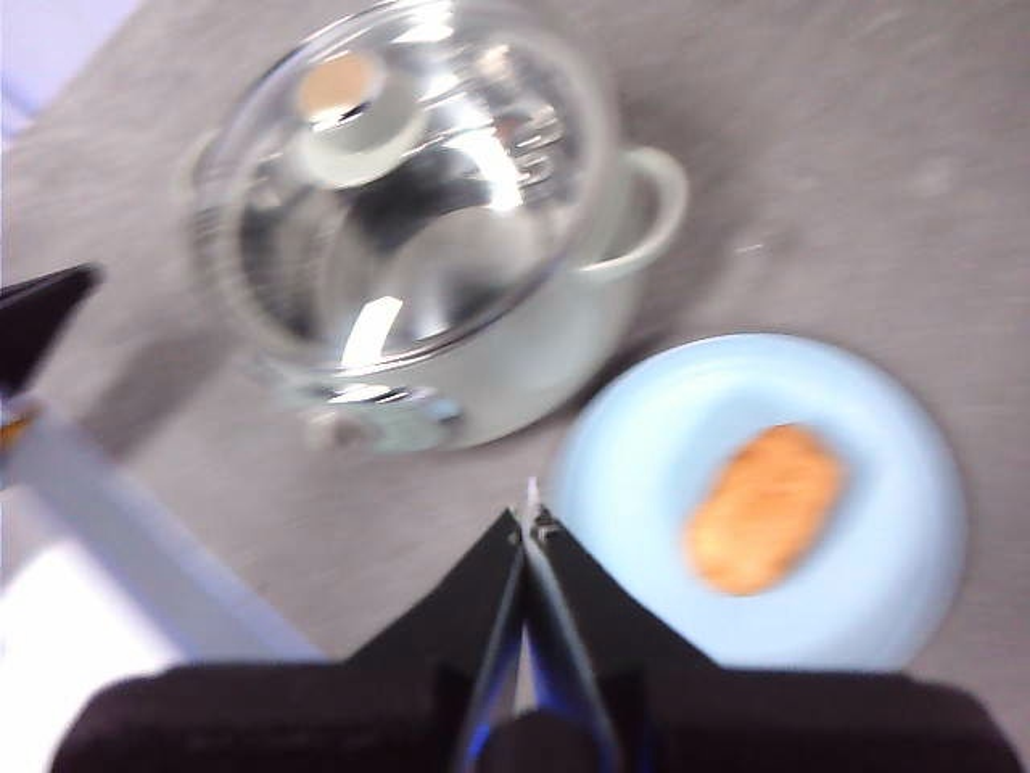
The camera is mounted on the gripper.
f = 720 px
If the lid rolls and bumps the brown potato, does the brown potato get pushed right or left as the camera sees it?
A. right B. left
A
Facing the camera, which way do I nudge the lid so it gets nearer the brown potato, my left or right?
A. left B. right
A
